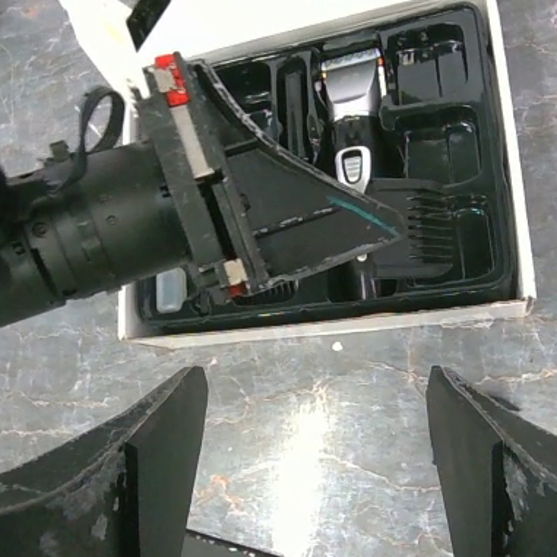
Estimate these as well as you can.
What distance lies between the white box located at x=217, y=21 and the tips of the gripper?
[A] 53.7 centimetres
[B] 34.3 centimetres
B
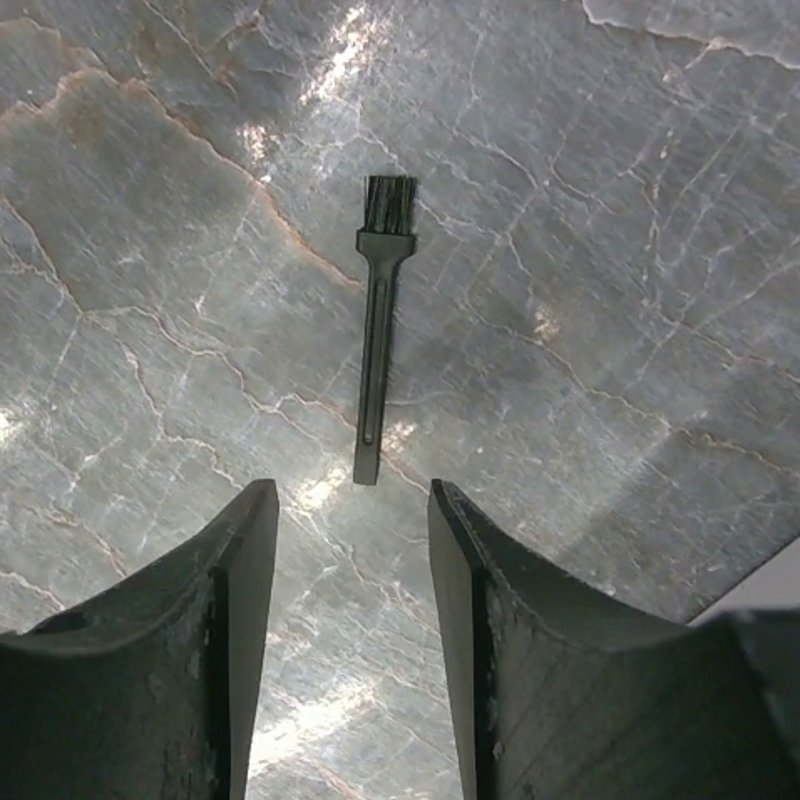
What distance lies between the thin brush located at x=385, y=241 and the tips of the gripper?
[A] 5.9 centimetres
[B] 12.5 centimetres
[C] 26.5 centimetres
A
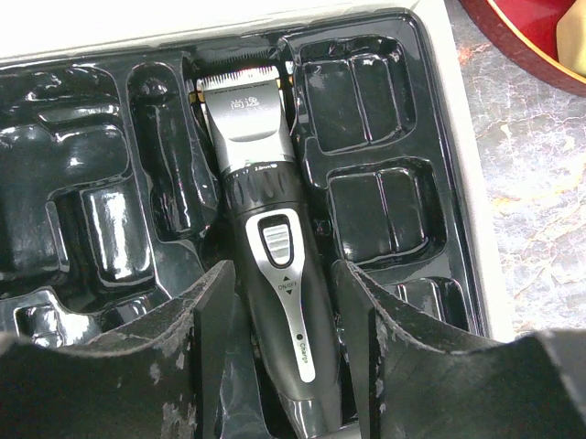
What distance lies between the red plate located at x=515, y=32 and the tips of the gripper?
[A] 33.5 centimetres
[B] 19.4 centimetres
B
